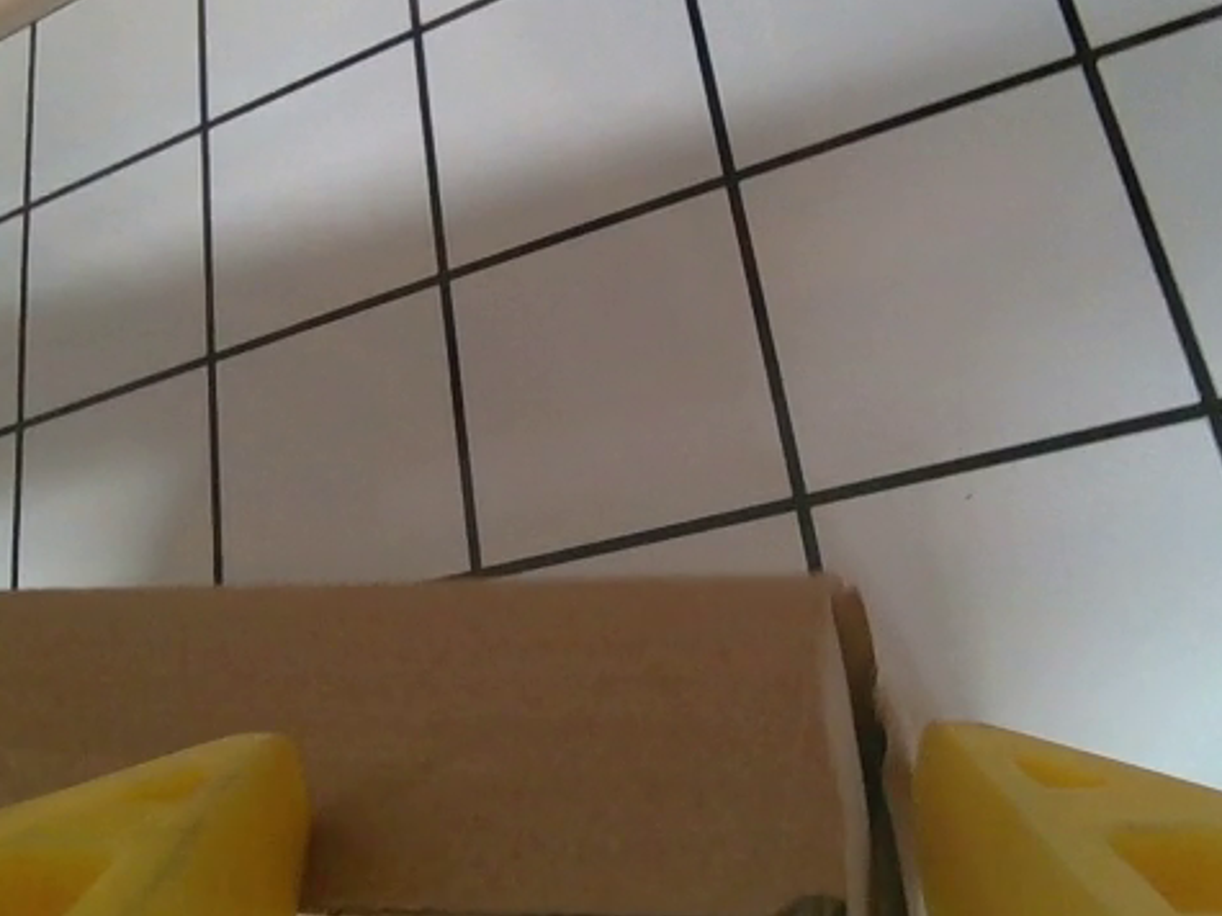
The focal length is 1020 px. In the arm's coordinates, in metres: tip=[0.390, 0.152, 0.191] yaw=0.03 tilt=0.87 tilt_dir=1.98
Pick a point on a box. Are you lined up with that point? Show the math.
Box: at (407, 714)
Going straight down, the gripper lands at: (605, 787)
Offset right in the image ≈ -0.023 m
Offset up in the image ≈ 0.007 m
Image right, in the arm's axes = (cos(yaw), sin(yaw)) = (cos(0.03), sin(0.03)) = (1.000, 0.030)
Image up, in the arm's axes = (-sin(yaw), cos(yaw)) = (-0.030, 1.000)
Move = offset right × image right + offset up × image up = -0.023 × (1.000, 0.030) + 0.007 × (-0.030, 1.000) = (-0.023, 0.006) m
Target = tip + move = (0.390, 0.152) + (-0.023, 0.006) = (0.367, 0.158) m
Length of the move = √((-0.023)² + 0.006²) = 0.024 m
Lined up (within 0.02 m)? 0.024 ≥ 0.02, so no
